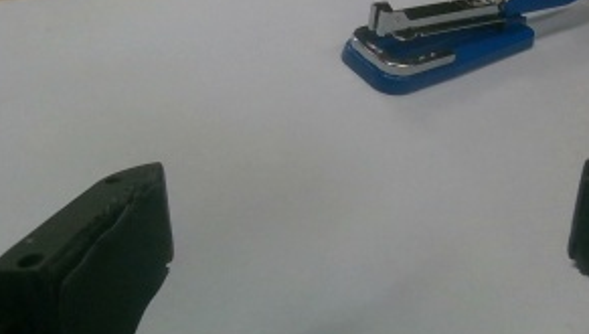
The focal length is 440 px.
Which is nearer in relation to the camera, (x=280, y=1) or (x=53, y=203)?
(x=53, y=203)

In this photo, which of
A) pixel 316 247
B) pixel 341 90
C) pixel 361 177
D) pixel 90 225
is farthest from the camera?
pixel 341 90

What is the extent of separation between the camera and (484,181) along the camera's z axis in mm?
200

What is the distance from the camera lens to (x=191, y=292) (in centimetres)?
16.0

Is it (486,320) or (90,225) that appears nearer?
(90,225)

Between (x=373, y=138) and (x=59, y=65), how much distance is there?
0.188m

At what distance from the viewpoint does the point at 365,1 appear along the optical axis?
338 mm

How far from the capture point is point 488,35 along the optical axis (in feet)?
0.903

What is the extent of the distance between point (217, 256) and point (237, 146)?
62 mm

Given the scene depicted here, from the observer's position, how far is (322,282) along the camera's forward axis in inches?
6.41

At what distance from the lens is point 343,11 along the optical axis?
12.75 inches

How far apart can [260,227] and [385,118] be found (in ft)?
0.312

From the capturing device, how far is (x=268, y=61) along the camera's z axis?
0.271 m

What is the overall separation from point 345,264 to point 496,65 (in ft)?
0.603

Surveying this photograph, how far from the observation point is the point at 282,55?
0.277 metres

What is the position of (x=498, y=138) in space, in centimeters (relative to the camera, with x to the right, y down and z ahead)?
(10.7, -1.5, 22.1)

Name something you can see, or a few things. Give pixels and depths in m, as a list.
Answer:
- stapler (462, 25): 0.262 m

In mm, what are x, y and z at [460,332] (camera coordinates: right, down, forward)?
(57, 57, 149)
